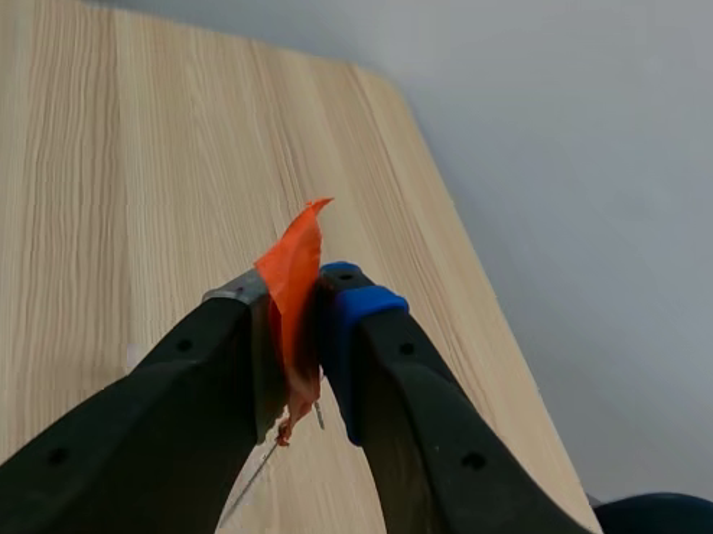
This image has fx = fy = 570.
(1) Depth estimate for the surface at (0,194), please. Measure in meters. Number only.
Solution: 0.47
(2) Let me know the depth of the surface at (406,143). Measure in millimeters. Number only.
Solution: 771
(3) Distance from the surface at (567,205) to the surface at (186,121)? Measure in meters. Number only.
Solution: 0.60
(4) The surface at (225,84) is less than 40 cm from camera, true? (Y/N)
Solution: N
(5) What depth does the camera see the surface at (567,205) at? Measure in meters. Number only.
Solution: 0.90
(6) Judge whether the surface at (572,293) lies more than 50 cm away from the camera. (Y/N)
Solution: Y
